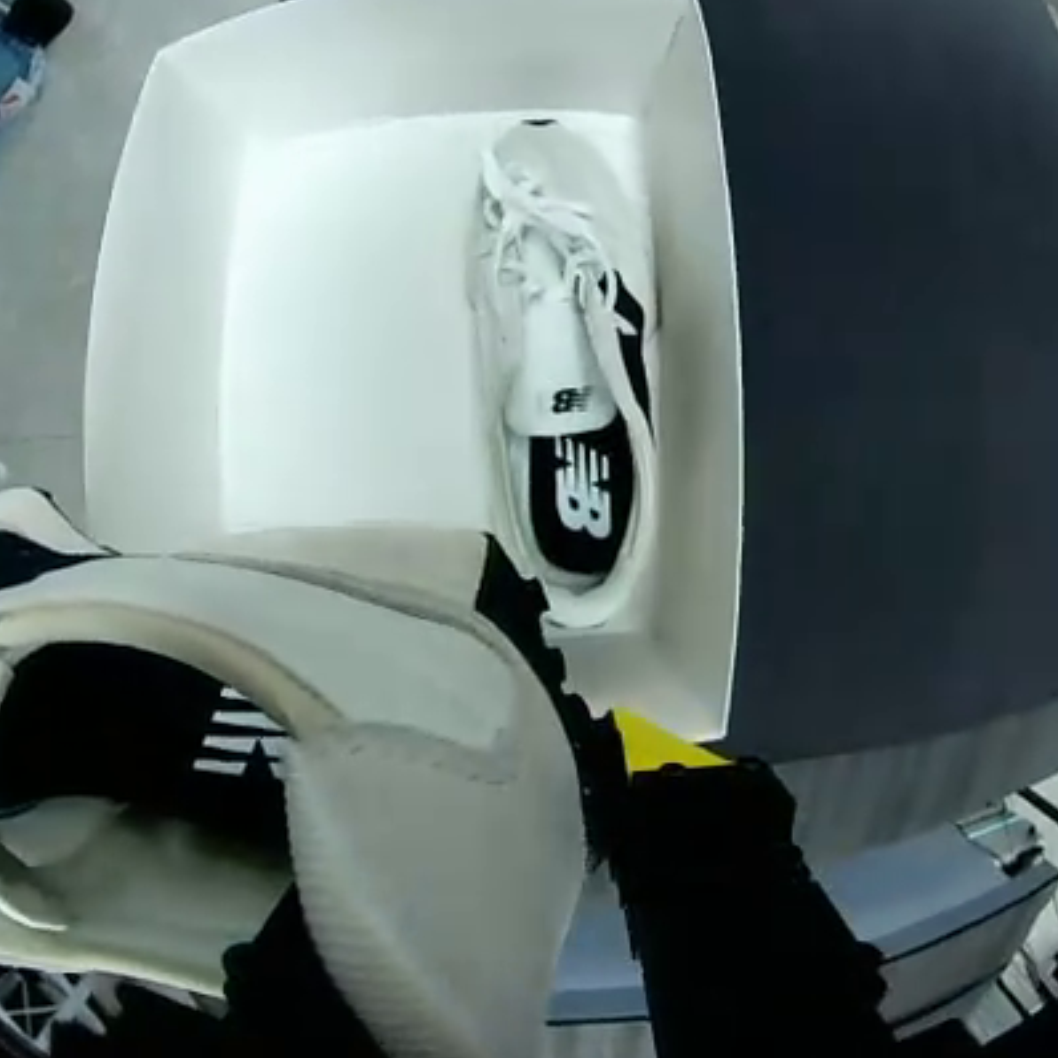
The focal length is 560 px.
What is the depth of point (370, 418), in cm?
34.3
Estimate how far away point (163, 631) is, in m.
0.065
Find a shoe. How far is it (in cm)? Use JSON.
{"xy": [564, 325], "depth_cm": 27.3}
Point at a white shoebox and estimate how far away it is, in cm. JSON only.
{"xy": [280, 336], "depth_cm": 33.5}
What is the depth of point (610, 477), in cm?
31.0
